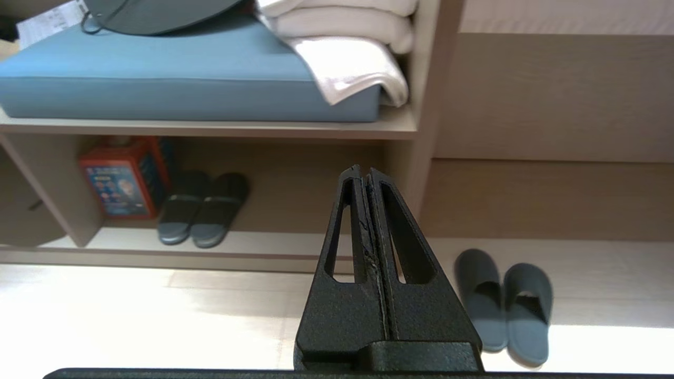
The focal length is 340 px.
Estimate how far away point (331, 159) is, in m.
1.12
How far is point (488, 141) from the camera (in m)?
1.20
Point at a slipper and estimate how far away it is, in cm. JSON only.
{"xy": [476, 271], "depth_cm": 84.0}
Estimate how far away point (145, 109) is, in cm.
62.8
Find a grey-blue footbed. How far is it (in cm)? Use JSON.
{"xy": [181, 206], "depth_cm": 92.0}
